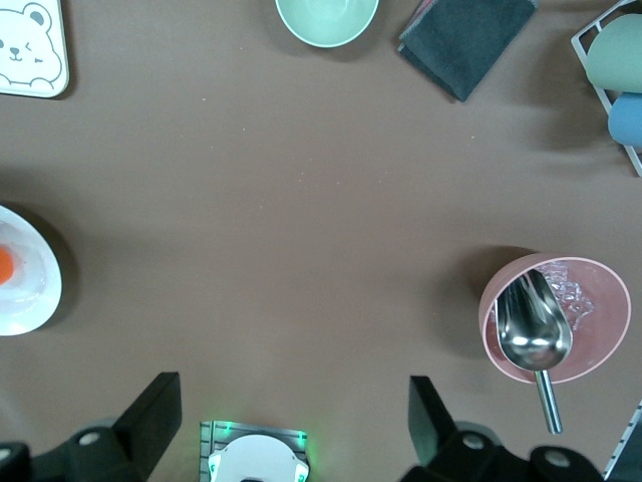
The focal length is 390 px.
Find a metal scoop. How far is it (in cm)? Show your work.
Location: (534, 328)
Endpoints: (518, 366), (572, 337)
Apparent size = √((572 − 518)² + (366 − 337)²) = 61 px
Physical size ≈ 8.2 cm
Distance from the camera = focal length × physical size ÷ apparent size = 390 × 8.2 ÷ 61 = 52.4 cm
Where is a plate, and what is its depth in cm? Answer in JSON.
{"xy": [30, 296], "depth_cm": 61.3}
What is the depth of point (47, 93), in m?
0.520
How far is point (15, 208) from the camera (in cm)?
57.9
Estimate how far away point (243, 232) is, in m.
0.587
